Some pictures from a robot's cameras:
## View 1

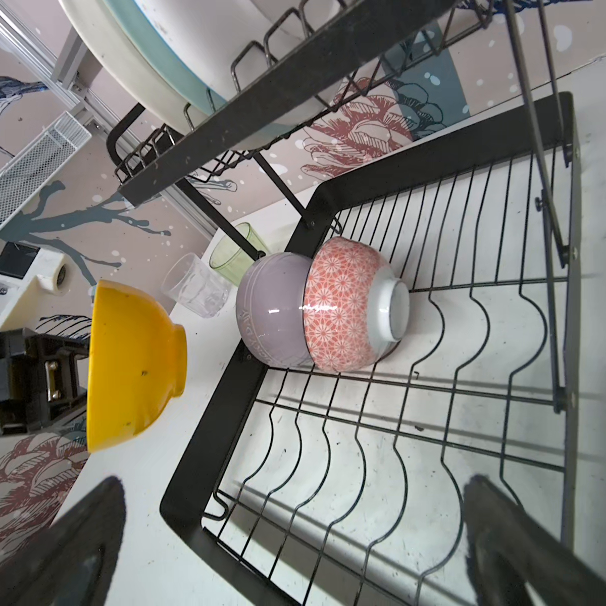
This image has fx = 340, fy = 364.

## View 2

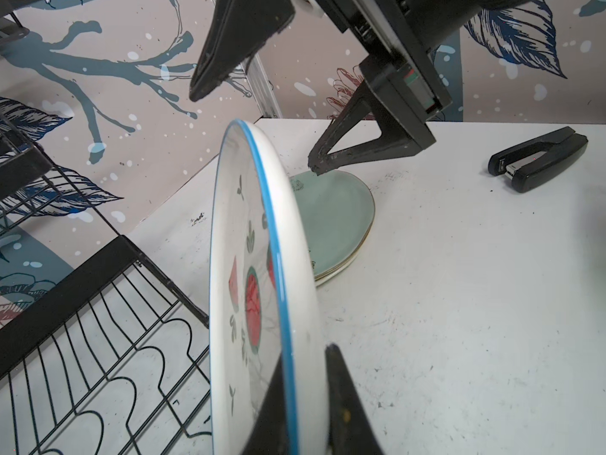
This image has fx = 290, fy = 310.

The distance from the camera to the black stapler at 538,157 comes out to 341 mm.
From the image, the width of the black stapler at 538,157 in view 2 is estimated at 53 mm.
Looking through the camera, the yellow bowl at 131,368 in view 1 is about 209 mm away.
